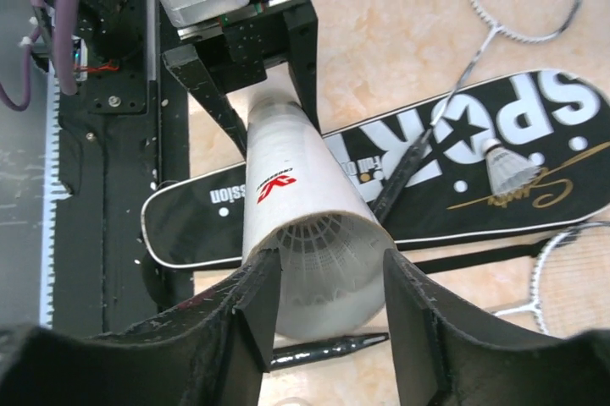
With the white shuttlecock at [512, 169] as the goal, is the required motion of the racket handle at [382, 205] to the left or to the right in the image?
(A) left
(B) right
(B)
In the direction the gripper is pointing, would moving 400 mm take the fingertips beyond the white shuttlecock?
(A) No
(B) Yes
(B)
